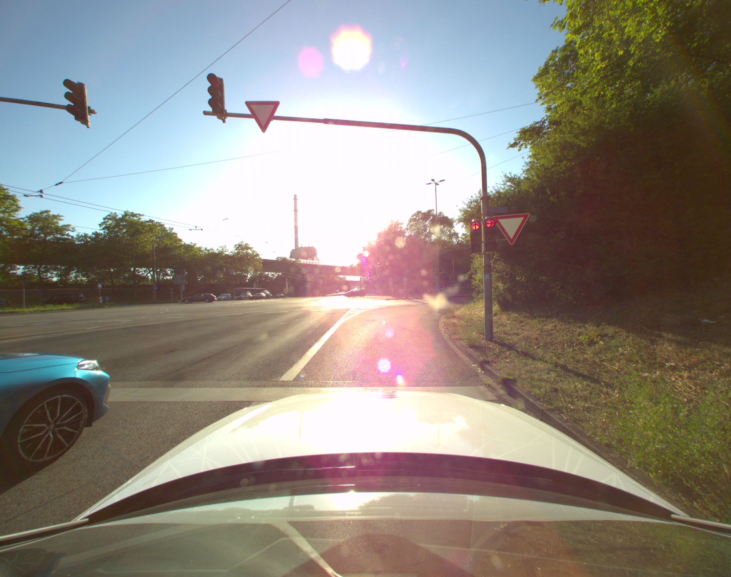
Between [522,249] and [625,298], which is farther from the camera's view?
[522,249]

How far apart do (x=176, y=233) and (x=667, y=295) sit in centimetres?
8563

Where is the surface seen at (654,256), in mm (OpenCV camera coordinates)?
(6098, -645, 5877)

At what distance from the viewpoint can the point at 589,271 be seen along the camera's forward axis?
713 centimetres

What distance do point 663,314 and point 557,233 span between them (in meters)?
3.20

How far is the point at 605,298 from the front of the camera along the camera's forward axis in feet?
22.6

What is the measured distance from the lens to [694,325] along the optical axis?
4.49m

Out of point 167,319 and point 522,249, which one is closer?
point 522,249

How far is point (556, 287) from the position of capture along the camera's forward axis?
7.40 m

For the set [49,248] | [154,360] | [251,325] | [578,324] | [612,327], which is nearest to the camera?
[612,327]

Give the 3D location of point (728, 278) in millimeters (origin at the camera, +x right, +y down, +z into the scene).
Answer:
(7265, -174, 5547)

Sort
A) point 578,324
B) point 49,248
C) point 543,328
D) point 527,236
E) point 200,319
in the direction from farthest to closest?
point 49,248, point 200,319, point 527,236, point 543,328, point 578,324

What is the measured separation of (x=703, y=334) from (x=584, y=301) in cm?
288

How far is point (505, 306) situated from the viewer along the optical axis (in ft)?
35.6

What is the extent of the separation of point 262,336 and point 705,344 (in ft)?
32.1

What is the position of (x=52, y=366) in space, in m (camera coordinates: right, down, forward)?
(-2.92, 0.72, 2.51)

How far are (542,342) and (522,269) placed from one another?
11.4ft

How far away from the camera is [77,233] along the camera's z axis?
5934 centimetres

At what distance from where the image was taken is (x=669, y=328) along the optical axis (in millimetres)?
4717

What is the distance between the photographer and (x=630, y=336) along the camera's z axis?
16.5 feet

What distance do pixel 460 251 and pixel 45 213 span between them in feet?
247

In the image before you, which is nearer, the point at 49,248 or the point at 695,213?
the point at 695,213

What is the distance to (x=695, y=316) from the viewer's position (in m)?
4.67
